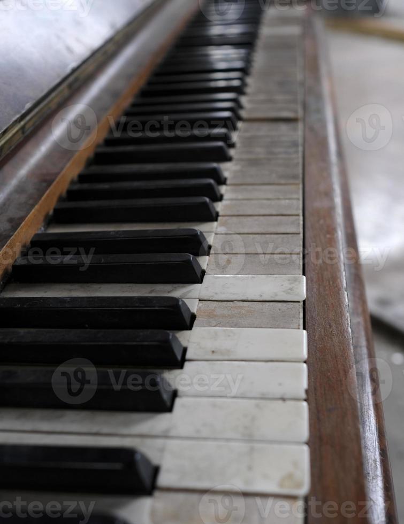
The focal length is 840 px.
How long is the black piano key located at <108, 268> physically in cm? about 9.2 cm
